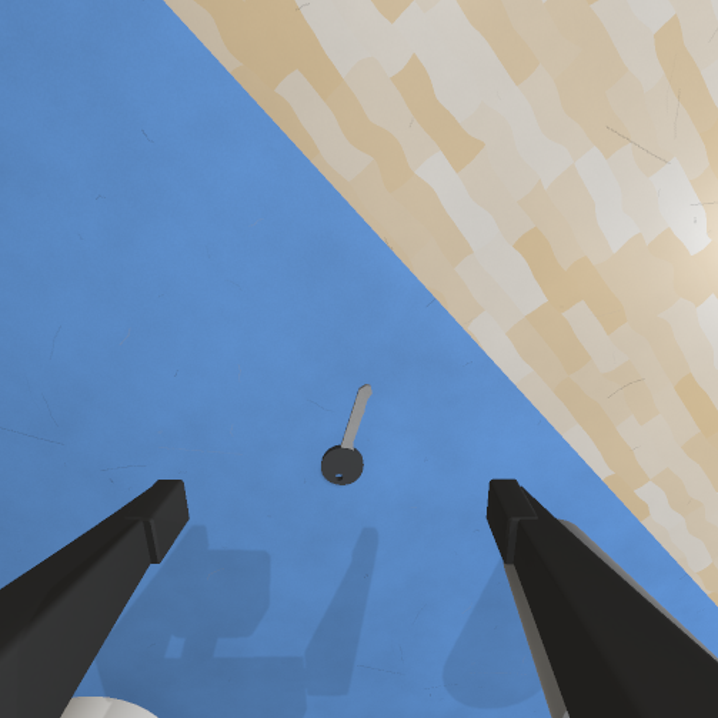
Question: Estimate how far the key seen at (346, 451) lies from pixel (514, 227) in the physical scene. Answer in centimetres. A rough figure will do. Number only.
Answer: 13

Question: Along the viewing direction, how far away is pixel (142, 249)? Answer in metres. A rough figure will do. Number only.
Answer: 0.16

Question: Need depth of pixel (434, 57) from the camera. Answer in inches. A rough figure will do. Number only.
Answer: 6

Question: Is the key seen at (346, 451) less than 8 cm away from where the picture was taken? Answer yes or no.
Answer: no

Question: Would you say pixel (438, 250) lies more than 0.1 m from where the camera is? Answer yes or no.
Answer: yes

